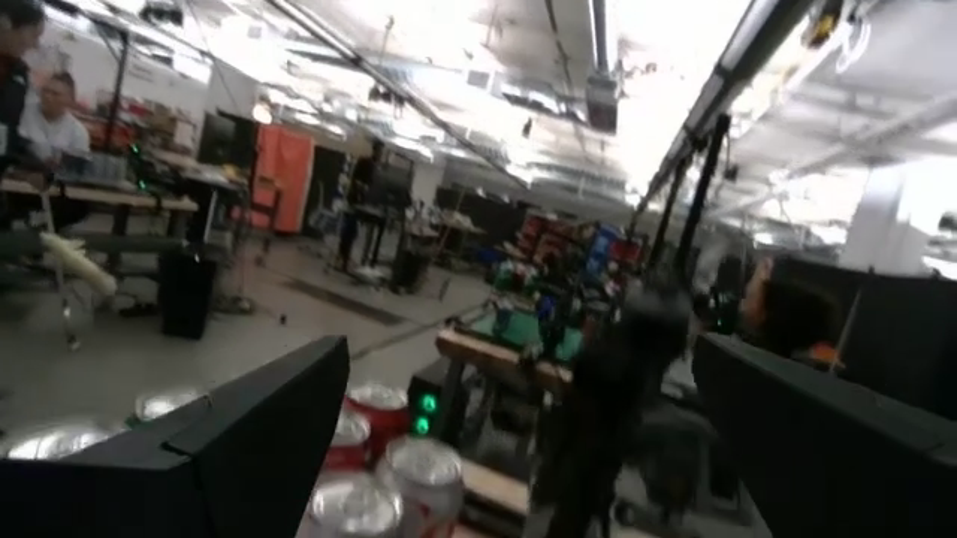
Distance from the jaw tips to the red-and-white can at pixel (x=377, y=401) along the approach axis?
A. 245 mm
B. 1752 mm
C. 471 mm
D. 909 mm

A

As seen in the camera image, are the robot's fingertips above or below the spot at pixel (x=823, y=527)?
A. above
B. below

A

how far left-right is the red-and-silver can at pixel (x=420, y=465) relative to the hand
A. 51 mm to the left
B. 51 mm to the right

A

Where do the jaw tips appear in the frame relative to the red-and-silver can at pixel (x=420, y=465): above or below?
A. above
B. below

A

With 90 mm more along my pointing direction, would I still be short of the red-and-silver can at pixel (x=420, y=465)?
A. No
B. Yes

B

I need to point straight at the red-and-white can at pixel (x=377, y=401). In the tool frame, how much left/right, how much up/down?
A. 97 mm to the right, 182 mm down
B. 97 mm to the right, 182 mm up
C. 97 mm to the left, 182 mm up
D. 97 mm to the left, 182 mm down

D

